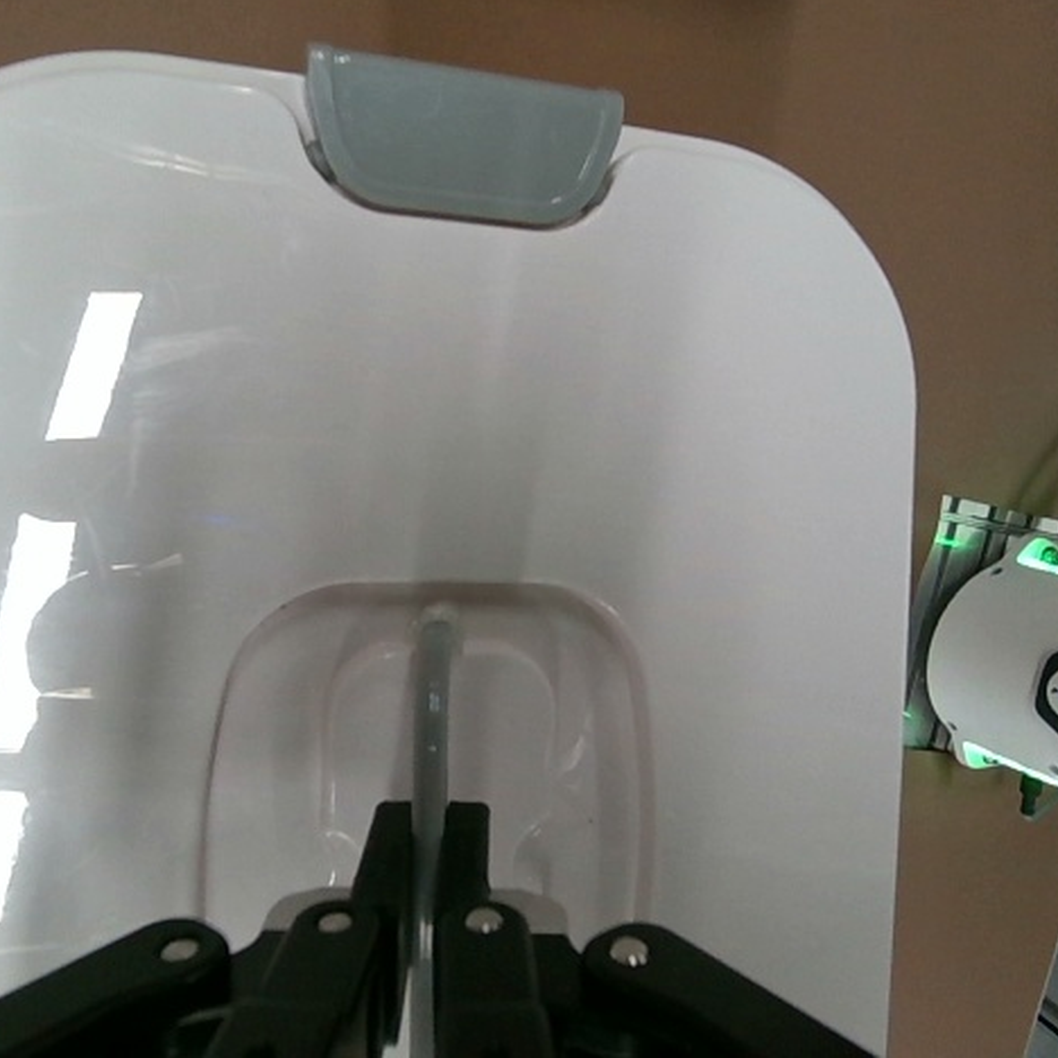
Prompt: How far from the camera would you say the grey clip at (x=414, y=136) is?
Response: around 6.6 in

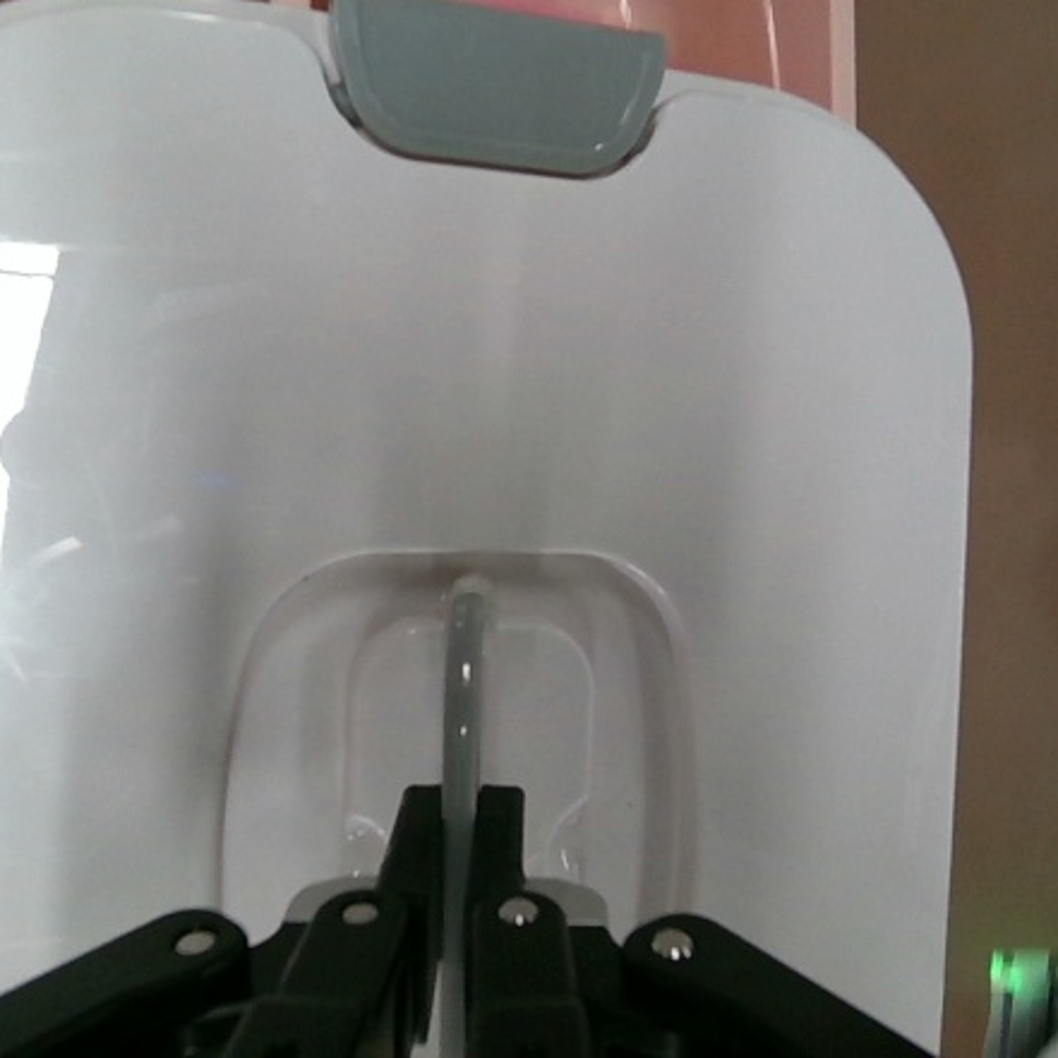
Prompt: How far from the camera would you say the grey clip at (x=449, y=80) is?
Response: around 6.8 in

